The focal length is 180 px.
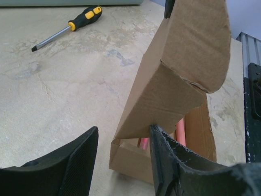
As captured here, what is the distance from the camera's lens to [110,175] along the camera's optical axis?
20.2 cm

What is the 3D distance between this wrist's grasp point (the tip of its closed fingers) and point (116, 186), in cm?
8.9

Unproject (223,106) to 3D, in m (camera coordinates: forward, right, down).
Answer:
(0.328, 0.178, 0.016)

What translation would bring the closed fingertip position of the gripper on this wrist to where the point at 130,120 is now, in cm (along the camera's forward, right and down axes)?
(-0.8, 0.4, -0.8)

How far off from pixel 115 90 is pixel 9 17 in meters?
0.264

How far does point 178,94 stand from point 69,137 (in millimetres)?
156

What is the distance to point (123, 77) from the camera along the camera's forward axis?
1.029 feet

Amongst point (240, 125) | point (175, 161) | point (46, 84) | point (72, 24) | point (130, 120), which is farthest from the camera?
point (72, 24)

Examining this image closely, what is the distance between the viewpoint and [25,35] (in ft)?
1.061

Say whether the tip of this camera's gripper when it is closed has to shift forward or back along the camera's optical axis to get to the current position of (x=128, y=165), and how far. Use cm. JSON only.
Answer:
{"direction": "forward", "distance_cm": 2.4}

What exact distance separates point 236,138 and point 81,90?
0.865ft

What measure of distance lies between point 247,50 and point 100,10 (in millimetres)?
438

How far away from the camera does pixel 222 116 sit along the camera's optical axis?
310 millimetres

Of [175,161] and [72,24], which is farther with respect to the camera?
[72,24]

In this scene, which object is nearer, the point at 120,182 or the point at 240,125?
the point at 120,182

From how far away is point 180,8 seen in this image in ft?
0.316

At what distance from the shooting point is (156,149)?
12.1 cm

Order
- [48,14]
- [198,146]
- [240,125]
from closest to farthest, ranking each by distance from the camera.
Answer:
[198,146], [240,125], [48,14]

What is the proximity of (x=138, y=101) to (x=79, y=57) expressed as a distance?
0.228 meters

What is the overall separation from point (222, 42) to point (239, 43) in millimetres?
551

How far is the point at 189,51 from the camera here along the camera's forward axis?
0.326ft

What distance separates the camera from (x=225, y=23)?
9.2 centimetres

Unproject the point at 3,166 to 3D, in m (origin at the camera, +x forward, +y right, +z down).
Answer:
(0.184, -0.132, 0.072)

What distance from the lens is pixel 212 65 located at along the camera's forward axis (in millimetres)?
98

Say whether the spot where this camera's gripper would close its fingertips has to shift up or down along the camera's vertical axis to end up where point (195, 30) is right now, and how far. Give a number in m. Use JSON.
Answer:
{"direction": "up", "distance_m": 0.063}

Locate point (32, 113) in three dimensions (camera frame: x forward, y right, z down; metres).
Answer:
(0.229, -0.128, 0.020)

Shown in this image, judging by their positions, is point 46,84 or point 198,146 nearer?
point 198,146
